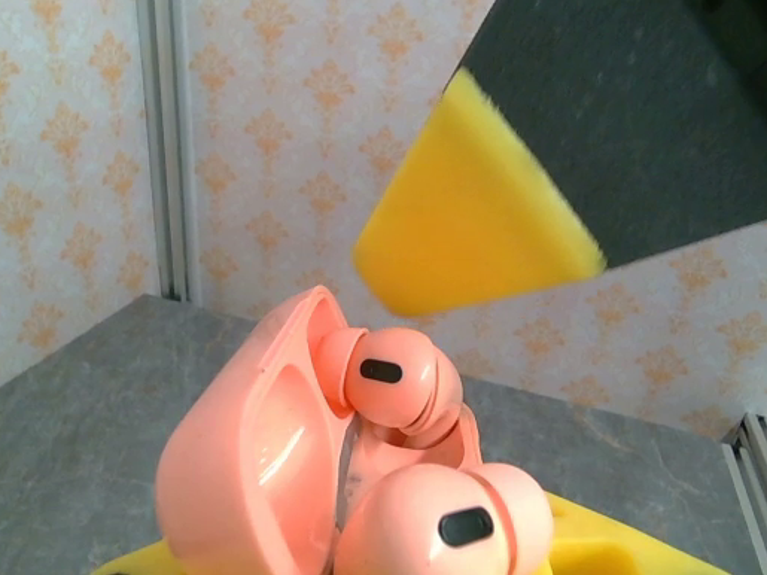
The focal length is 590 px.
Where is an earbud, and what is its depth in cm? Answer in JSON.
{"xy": [431, 547], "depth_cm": 4.9}
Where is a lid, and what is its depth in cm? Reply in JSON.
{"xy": [246, 480], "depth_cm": 4.9}
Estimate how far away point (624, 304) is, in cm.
65.0
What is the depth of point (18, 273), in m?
0.560
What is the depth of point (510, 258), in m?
0.087
